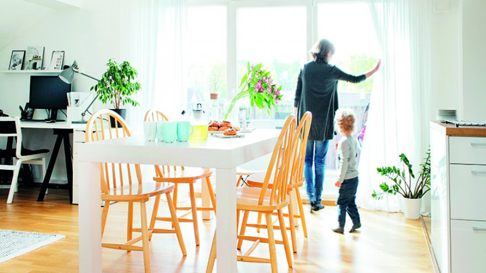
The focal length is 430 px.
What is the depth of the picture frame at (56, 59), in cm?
471.9
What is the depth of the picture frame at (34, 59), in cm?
482.8
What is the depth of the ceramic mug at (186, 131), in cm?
212.3
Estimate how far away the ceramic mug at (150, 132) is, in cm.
212.5
